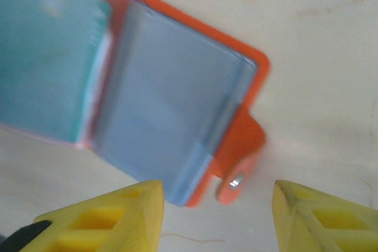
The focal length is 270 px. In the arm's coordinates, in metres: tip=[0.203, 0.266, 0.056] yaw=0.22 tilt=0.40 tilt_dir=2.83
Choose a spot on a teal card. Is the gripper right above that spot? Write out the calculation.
Teal card: pixel (43, 58)
Going straight down, the gripper lands at: (247, 143)
Error right in the image ≈ -0.105 m
Error up in the image ≈ 0.041 m
Image right, in the arm's axes = (cos(yaw), sin(yaw)) = (cos(0.22), sin(0.22)) = (0.976, 0.218)
Image up, in the arm's axes = (-sin(yaw), cos(yaw)) = (-0.218, 0.976)
Move = error right × image right + error up × image up = -0.105 × (0.976, 0.218) + 0.041 × (-0.218, 0.976) = (-0.111, 0.017) m
Goal = tip + move = (0.203, 0.266) + (-0.111, 0.017) = (0.092, 0.283) m
Distance to move = √((-0.111)² + 0.017²) = 0.112 m
Lined up (within 0.02 m)? 0.112 ≥ 0.02, so no
